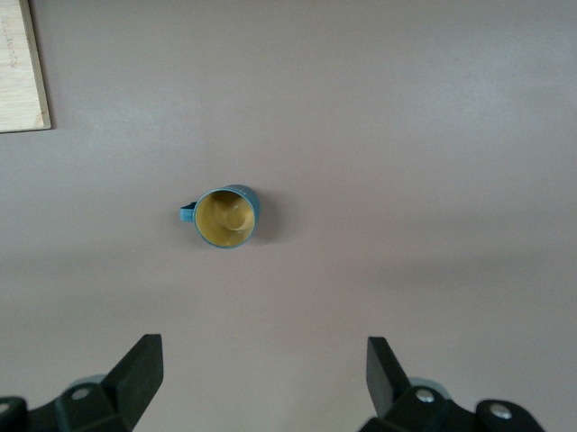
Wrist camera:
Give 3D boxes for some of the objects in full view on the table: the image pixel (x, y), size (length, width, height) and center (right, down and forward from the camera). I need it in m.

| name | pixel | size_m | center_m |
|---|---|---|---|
| blue mug | [225, 217] | [0.091, 0.091, 0.097] | [-0.083, -0.005, 0.507] |

